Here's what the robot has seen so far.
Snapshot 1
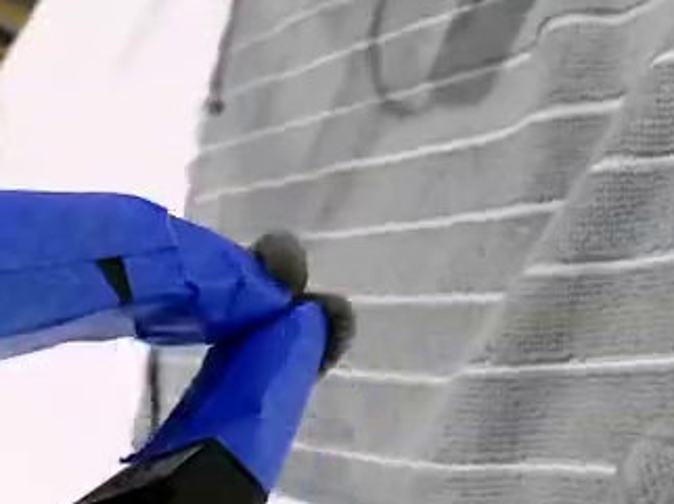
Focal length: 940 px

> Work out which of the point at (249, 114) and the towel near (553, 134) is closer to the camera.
The towel near (553, 134)
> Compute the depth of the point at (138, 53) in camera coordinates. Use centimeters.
About 49.9 cm
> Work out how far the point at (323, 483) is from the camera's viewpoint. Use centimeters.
About 30.3 cm
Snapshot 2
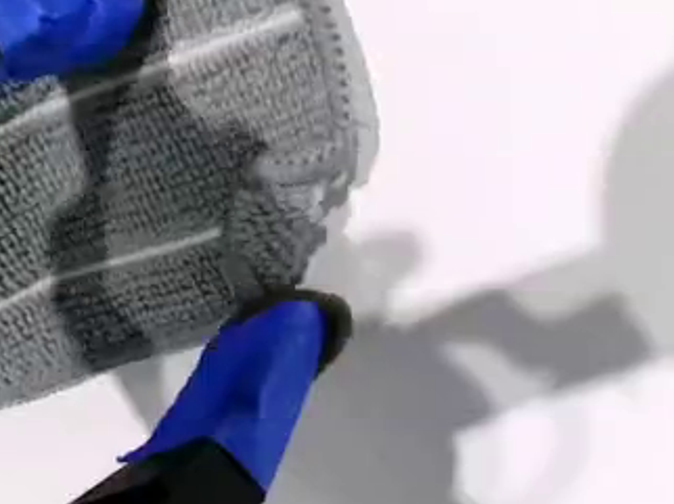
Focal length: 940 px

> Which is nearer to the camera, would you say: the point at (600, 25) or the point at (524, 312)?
The point at (600, 25)
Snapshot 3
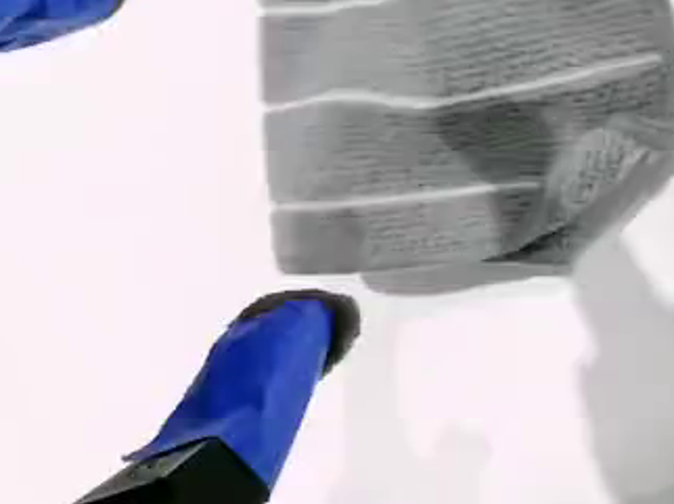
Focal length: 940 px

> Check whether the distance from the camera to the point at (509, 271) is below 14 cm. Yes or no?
No
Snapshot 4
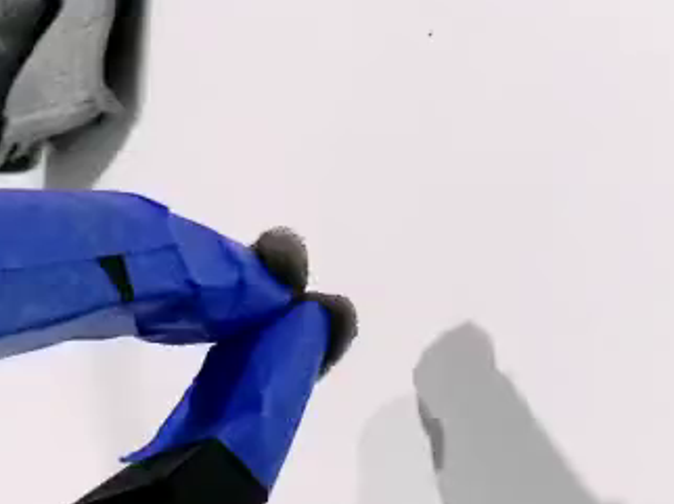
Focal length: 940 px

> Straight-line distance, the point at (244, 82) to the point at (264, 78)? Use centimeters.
About 1.2 cm
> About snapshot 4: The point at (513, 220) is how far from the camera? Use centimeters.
About 14.2 cm
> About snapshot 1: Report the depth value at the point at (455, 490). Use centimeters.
About 25.8 cm
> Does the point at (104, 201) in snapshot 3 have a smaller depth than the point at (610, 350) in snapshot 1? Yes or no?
No
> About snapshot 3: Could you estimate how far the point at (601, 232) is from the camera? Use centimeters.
About 21.0 cm
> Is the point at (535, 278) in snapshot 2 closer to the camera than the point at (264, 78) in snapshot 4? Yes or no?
Yes
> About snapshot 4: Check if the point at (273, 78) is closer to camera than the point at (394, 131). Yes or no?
No
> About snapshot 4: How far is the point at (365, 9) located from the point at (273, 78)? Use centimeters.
About 3.9 cm
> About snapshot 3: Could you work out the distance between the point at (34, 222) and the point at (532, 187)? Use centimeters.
About 23.2 cm
